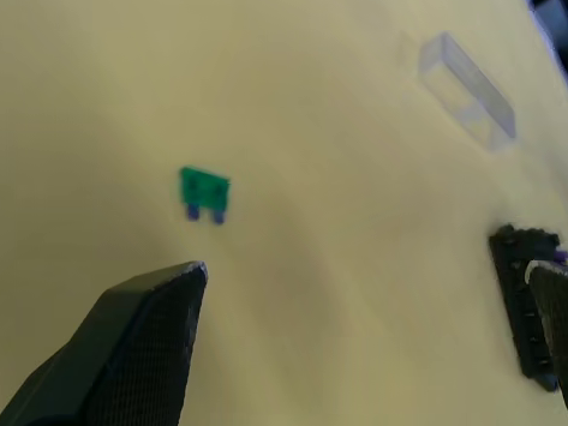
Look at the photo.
Give me the depth of the spot at pixel (502, 297). (in cm)
29.1 centimetres.
Distance, the spot at pixel (233, 240) to the spot at pixel (530, 233)? (in cm)
20.5 centimetres.
Depth comparison between the spot at pixel (306, 252) and the spot at pixel (77, 354): which is farther?
The spot at pixel (306, 252).
Which one is deeper in the image, the spot at pixel (42, 377) or the spot at pixel (233, 240)?
The spot at pixel (233, 240).
